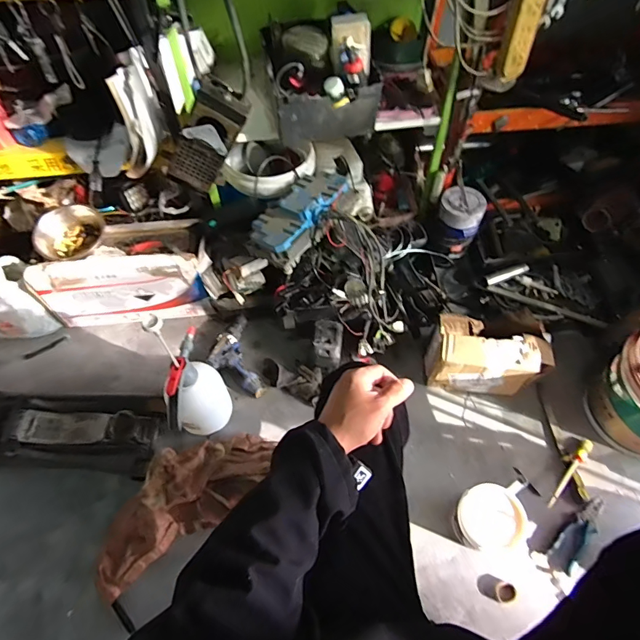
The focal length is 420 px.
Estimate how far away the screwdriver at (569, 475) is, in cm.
100.3
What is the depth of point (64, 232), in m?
1.032
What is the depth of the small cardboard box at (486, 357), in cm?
107.2
